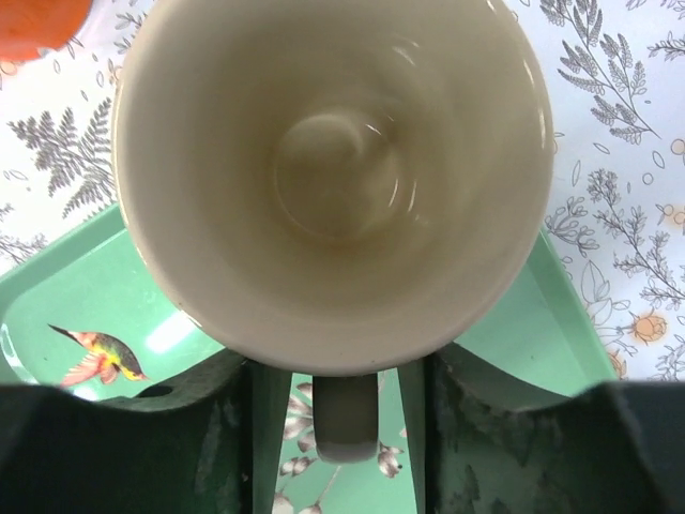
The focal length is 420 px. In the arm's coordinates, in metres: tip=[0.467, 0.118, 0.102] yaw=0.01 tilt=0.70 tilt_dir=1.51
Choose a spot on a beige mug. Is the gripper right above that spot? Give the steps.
Beige mug: pixel (334, 163)
Where the gripper would land: (341, 316)
Error right in the image ≈ -0.002 m
Error up in the image ≈ 0.053 m
Image right, in the arm's axes = (cos(yaw), sin(yaw)) = (cos(0.01), sin(0.01)) = (1.000, 0.010)
Image up, in the arm's axes = (-sin(yaw), cos(yaw)) = (-0.010, 1.000)
Move = error right × image right + error up × image up = -0.002 × (1.000, 0.010) + 0.053 × (-0.010, 1.000) = (-0.003, 0.053) m
New position = tip + move = (0.467, 0.118) + (-0.003, 0.053) = (0.464, 0.171) m
Distance to move = √((-0.003)² + 0.053²) = 0.053 m
Lined up (within 0.02 m)? 0.053 ≥ 0.02, so no
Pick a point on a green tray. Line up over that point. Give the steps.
Green tray: pixel (89, 286)
Where the gripper would land: (341, 316)
Error right in the image ≈ -0.137 m
Error up in the image ≈ -0.008 m, ignoring height (the point only appears above the landing spot because of the viewpoint)
Image right, in the arm's axes = (cos(yaw), sin(yaw)) = (cos(0.01), sin(0.01)) = (1.000, 0.010)
Image up, in the arm's axes = (-sin(yaw), cos(yaw)) = (-0.010, 1.000)
Move = error right × image right + error up × image up = -0.137 × (1.000, 0.010) + (-0.008) × (-0.010, 1.000) = (-0.137, -0.009) m
New position = tip + move = (0.467, 0.118) + (-0.137, -0.009) = (0.330, 0.109) m
Distance to move = √((-0.137)² + (-0.009)²) = 0.137 m
Lined up to begin with (within 0.02 m)? 0.137 ≥ 0.02, so no
